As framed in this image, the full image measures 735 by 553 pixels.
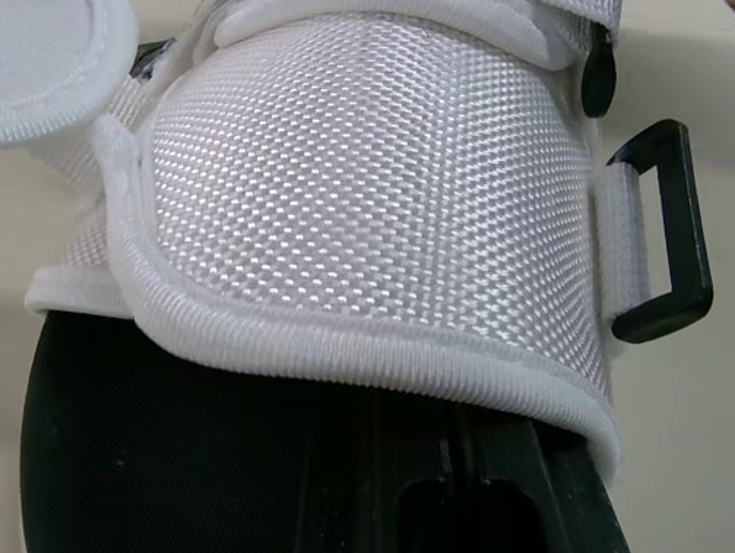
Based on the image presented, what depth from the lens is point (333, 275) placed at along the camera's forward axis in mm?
61

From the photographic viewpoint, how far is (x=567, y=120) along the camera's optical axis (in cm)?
9.2

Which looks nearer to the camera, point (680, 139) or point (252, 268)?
point (252, 268)

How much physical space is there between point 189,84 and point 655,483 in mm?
107

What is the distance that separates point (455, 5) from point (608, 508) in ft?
0.22

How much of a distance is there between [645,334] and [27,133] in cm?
9.7

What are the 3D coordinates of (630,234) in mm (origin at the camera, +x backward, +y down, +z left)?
(-94, -7, -43)

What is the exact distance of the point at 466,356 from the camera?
0.197 ft

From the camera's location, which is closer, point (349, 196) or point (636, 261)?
point (349, 196)

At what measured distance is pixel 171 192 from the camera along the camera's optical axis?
0.07 m

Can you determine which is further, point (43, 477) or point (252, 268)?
point (43, 477)

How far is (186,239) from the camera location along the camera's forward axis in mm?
69

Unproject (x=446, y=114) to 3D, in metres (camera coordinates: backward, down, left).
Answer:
(-0.076, -0.021, -0.010)

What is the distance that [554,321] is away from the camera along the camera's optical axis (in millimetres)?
69

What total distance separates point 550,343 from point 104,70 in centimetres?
7.9

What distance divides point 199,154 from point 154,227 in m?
0.01

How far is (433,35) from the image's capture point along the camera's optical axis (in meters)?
0.08

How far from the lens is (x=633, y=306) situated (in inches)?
3.48

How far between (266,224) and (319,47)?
30 mm

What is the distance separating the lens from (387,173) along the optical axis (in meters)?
0.07

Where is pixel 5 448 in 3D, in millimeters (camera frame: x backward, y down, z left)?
(-101, 30, 64)
